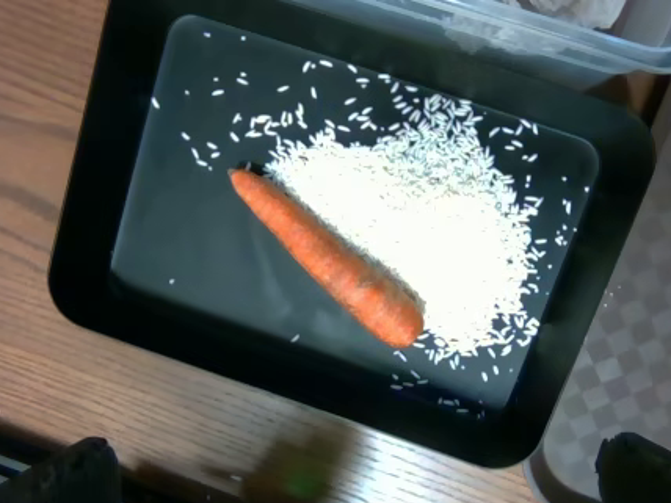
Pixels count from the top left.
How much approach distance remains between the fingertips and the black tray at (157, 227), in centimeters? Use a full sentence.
The gripper's remaining advance to be level with the black tray at (157, 227) is 20.9 cm.
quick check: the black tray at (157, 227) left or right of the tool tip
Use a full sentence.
For alignment with the black tray at (157, 227), the direction of travel is left.
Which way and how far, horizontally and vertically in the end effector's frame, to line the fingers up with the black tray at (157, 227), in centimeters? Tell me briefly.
Shift 11.5 cm left and 2.9 cm down.
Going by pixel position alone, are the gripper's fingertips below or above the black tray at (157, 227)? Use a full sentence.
In the shot, the gripper's fingertips are below the black tray at (157, 227).
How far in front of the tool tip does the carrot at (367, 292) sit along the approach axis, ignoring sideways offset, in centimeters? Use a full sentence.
Along the gripper's pointing direction, the carrot at (367, 292) lies ahead of the fingertips by 16.4 cm.
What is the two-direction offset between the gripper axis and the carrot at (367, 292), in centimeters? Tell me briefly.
Go 0.7 cm right and 4.8 cm down.
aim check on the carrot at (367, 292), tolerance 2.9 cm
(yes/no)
no
